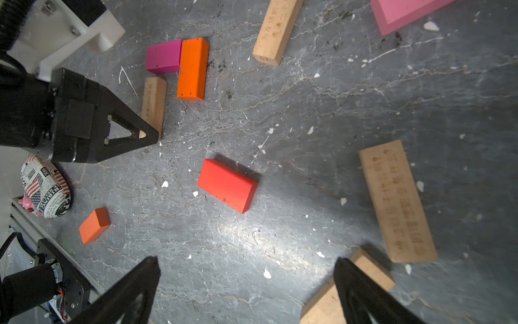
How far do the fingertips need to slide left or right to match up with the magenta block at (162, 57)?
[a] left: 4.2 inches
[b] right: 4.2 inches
[a]
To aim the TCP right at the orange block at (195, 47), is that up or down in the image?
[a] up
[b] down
[a]
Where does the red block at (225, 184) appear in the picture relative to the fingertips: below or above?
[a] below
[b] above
[b]
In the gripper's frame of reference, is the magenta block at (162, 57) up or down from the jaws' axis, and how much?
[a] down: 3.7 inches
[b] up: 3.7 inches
[b]
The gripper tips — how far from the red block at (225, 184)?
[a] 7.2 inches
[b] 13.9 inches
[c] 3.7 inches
[c]
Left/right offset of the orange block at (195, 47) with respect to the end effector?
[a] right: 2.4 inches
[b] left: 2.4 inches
[b]
